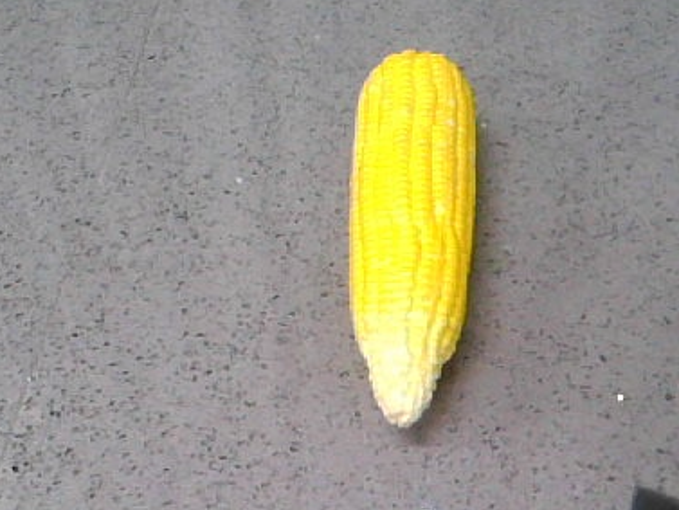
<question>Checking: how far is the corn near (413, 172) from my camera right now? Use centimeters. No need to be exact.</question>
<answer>about 34 cm</answer>
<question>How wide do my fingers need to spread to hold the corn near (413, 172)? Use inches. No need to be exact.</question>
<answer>about 2 in</answer>
